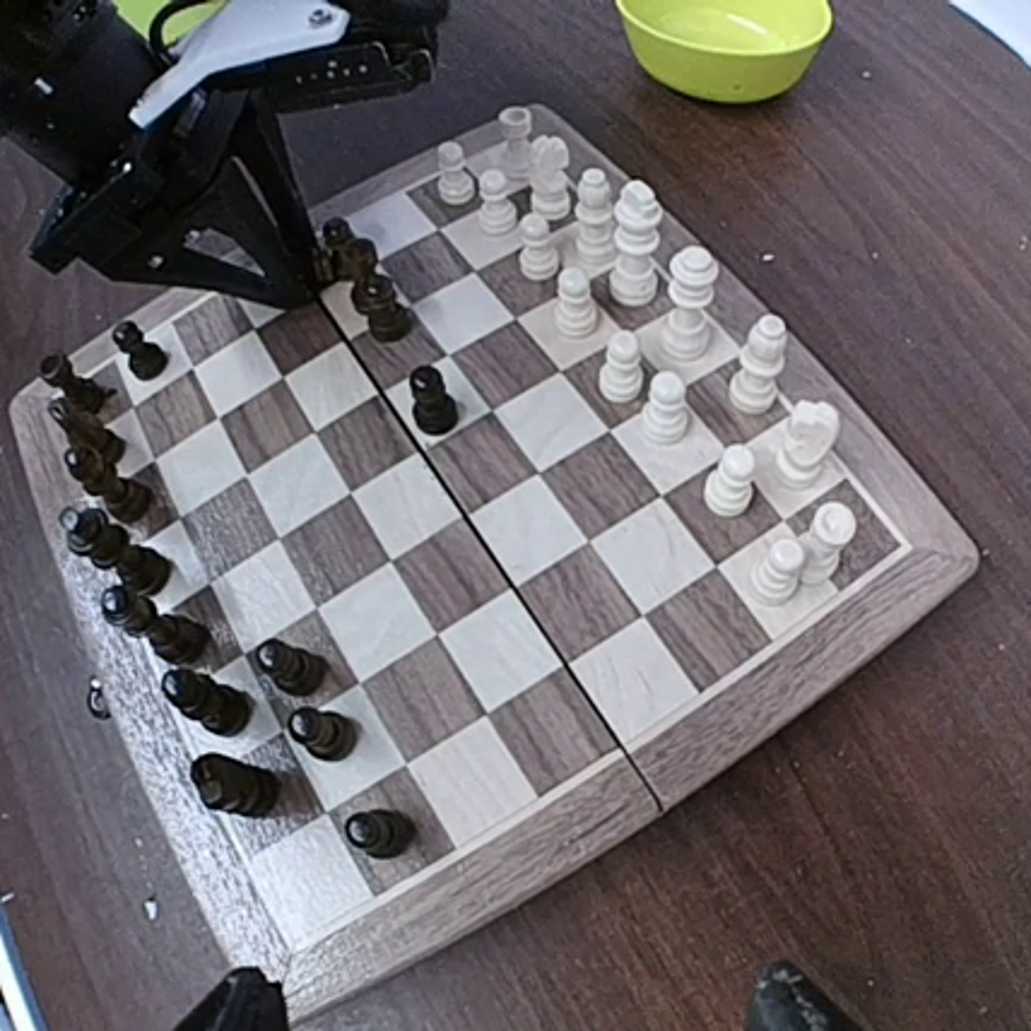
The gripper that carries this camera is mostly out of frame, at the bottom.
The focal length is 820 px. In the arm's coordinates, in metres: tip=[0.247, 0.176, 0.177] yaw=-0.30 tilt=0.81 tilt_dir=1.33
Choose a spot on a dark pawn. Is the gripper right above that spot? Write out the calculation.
Dark pawn: at (205, 699)
Where the gripper would land: (547, 941)
Gap right in the picture ≈ -0.098 m
Gap up in the picture ≈ 0.071 m
Picture right, in the arm's axes = (cos(yaw), sin(yaw)) = (cos(-0.30), sin(-0.30)) = (0.955, -0.296)
Picture up, in the arm's axes = (-sin(yaw), cos(yaw)) = (0.296, 0.955)
Move = gap right × picture right + gap up × picture up = -0.098 × (0.955, -0.296) + 0.071 × (0.296, 0.955) = (-0.073, 0.097) m
New position = tip + move = (0.247, 0.176) + (-0.073, 0.097) = (0.174, 0.273) m
Distance to move = √((-0.073)² + 0.097²) = 0.121 m
Lined up (within 0.02 m)? 0.121 ≥ 0.02, so no
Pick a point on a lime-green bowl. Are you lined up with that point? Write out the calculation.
Lime-green bowl: at (762, 66)
Where the gripper would land: (547, 941)
Gap right in the picture ≈ 0.122 m
Gap up in the picture ≈ 0.361 m
Picture right, in the arm's axes = (cos(yaw), sin(yaw)) = (cos(-0.30), sin(-0.30)) = (0.955, -0.296)
Picture up, in the arm's axes = (-sin(yaw), cos(yaw)) = (0.296, 0.955)
Move = gap right × picture right + gap up × picture up = 0.122 × (0.955, -0.296) + 0.361 × (0.296, 0.955) = (0.223, 0.309) m
New position = tip + move = (0.247, 0.176) + (0.223, 0.309) = (0.470, 0.485) m
Distance to move = √(0.223² + 0.309²) = 0.381 m
Lined up (within 0.02 m)? 0.381 ≥ 0.02, so no
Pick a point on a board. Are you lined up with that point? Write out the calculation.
Board: at (521, 591)
Where the gripper would land: (547, 941)
Gap right in the picture ≈ -0.004 m
Gap up in the picture ≈ 0.111 m
Picture right, in the arm's axes = (cos(yaw), sin(yaw)) = (cos(-0.30), sin(-0.30)) = (0.955, -0.296)
Picture up, in the arm's axes = (-sin(yaw), cos(yaw)) = (0.296, 0.955)
Move = gap right × picture right + gap up × picture up = -0.004 × (0.955, -0.296) + 0.111 × (0.296, 0.955) = (0.029, 0.107) m
New position = tip + move = (0.247, 0.176) + (0.029, 0.107) = (0.276, 0.283) m
Distance to move = √(0.029² + 0.107²) = 0.111 m
Lined up (within 0.02 m)? 0.111 ≥ 0.02, so no
